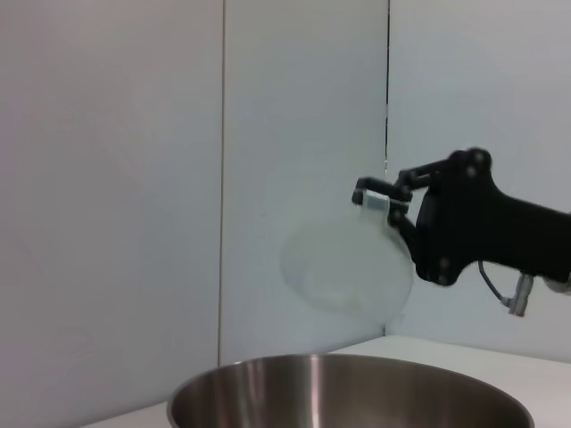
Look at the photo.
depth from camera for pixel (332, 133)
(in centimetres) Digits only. 85.4
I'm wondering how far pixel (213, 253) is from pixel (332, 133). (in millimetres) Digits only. 311
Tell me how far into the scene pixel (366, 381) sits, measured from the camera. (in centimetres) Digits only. 42.7
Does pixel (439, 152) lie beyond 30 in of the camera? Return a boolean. true
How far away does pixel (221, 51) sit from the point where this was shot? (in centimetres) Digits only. 67.2
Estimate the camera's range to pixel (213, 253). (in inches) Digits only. 25.9
